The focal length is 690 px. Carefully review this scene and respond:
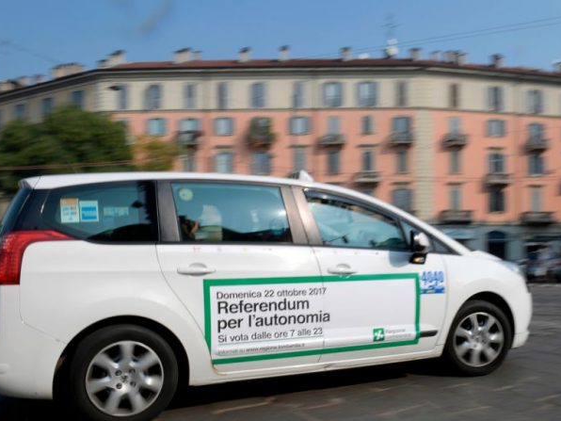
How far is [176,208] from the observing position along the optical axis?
4781 millimetres

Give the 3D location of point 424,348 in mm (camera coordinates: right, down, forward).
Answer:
(1148, 1091, 5425)

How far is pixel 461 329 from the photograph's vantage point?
18.4ft

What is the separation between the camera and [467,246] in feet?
19.2

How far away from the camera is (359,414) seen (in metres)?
4.68

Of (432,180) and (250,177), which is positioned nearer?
(250,177)

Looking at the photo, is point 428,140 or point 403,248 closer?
point 403,248

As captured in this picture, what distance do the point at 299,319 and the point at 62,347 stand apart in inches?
63.7

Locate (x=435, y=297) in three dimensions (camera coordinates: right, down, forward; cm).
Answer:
(123, 69, 542)

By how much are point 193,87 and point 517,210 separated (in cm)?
2735

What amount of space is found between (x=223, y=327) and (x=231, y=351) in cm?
18

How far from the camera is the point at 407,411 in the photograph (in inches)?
187

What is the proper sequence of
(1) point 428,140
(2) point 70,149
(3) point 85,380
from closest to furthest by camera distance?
1. (3) point 85,380
2. (2) point 70,149
3. (1) point 428,140

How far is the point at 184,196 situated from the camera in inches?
191

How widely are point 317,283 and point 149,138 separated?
44.9m

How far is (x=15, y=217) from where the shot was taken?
4482mm

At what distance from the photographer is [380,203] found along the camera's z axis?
553cm

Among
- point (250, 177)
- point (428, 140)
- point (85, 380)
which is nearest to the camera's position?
point (85, 380)

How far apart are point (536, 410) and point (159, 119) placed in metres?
51.0

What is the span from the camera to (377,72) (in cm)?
5265

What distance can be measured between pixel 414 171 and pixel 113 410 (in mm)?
49806

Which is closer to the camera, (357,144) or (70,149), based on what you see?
(70,149)

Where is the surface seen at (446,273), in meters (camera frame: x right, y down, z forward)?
(1.34, 0.51, 5.49)
